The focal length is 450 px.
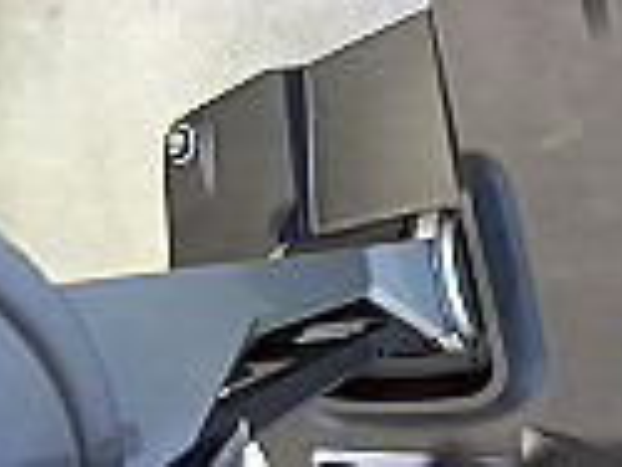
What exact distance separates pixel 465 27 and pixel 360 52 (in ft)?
0.51

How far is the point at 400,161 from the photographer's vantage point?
19.22 inches

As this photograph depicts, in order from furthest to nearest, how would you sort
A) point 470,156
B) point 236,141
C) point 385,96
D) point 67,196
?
point 67,196, point 236,141, point 385,96, point 470,156

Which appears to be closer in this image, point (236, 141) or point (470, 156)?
point (470, 156)

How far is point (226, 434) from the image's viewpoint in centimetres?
17.4

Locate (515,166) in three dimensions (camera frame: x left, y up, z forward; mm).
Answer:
(-178, 59, 388)

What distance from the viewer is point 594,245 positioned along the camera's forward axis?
34.9 cm

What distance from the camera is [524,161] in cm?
38.5

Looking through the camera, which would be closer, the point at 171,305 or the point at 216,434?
the point at 171,305

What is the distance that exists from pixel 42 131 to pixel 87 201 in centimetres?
29.1

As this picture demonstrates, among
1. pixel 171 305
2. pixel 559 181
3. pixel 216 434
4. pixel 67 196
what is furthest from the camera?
pixel 67 196

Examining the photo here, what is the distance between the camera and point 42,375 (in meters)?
0.11

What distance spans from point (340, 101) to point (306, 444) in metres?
0.40

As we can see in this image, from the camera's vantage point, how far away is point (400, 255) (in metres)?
0.31

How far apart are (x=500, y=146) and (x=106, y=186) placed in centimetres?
102.8

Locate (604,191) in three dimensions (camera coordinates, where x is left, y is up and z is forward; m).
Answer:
(-0.234, 0.034, 0.352)

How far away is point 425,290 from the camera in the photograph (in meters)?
0.32

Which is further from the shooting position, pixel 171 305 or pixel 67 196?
pixel 67 196

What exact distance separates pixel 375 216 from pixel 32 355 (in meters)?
0.41

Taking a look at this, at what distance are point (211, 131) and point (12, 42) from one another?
1168 millimetres

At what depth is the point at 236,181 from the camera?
1.900 feet

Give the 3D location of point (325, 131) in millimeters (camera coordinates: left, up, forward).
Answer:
(-19, 127, 557)

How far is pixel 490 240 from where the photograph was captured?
0.37m
